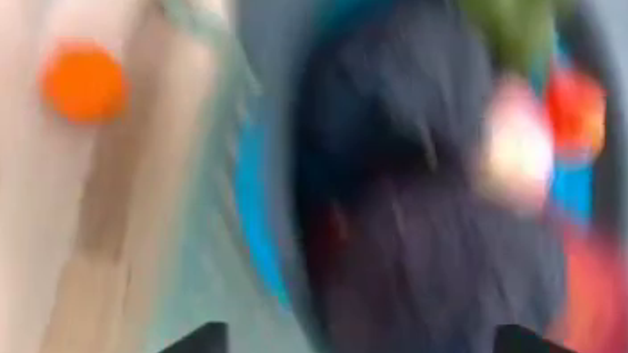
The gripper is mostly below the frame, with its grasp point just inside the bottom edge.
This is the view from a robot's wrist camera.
How far is the smooth orange fruit at pixel 82,77 beyond where the jaws currently end, along the gripper axis? Give it in inches. -> 9.0 inches more.
Lateral shift needed to align the end effector with the smooth orange fruit at pixel 82,77? Give it in inches. -> Close to 5.2 inches to the left.
wrist camera vertical offset from the gripper's centerline to the smooth orange fruit at pixel 82,77
Give it in inches. -> The smooth orange fruit at pixel 82,77 is 1.3 inches up.
